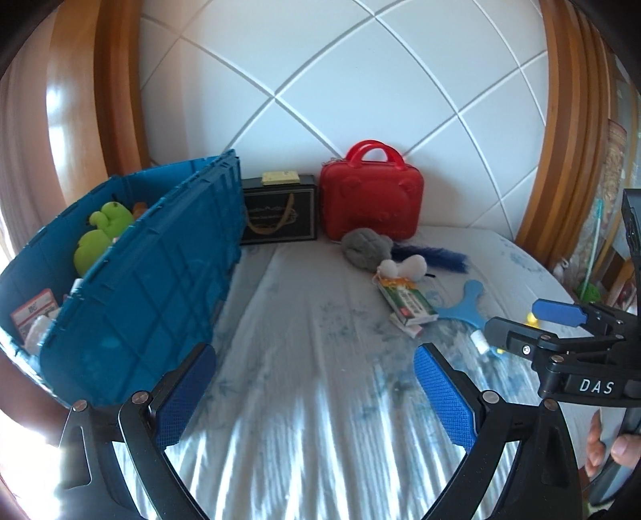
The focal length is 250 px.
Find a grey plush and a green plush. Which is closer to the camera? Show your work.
Grey plush: at (365, 248), depth ≈ 61.4 cm
Green plush: at (114, 217), depth ≈ 41.6 cm
Depths: 41.6 < 61.4
Closer to the camera: green plush
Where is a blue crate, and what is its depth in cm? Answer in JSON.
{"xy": [154, 293], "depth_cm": 23.0}
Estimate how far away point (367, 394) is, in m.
0.381
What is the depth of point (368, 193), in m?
0.628
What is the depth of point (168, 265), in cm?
25.9
